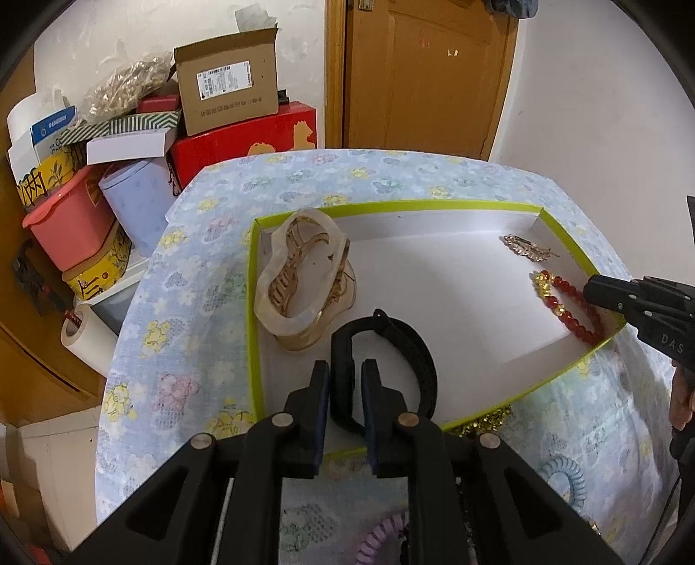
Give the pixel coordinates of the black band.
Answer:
[408, 348]

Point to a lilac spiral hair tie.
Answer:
(382, 539)

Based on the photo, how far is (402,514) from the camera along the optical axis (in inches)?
3.64

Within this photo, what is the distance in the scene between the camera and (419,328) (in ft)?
0.52

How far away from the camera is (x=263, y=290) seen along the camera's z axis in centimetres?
13.1

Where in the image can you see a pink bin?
(70,217)

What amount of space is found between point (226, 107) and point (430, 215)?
59.8 cm

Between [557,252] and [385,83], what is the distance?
2.730 feet

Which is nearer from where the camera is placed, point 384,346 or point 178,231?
point 384,346

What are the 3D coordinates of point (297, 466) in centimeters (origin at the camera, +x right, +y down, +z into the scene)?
(-1.3, 4.8, 6.4)

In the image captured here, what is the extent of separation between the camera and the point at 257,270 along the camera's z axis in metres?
0.15

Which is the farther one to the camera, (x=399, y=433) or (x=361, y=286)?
(x=361, y=286)

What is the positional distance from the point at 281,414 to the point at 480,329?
0.14 m

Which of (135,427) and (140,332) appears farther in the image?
(140,332)

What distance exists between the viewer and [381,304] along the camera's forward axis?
167mm

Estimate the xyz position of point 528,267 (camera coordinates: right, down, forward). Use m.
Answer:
(0.164, -0.027, 0.195)

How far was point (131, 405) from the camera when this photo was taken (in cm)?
11.7

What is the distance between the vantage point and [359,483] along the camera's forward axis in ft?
0.34

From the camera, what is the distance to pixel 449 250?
0.20 m

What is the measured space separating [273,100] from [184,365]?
0.67 m
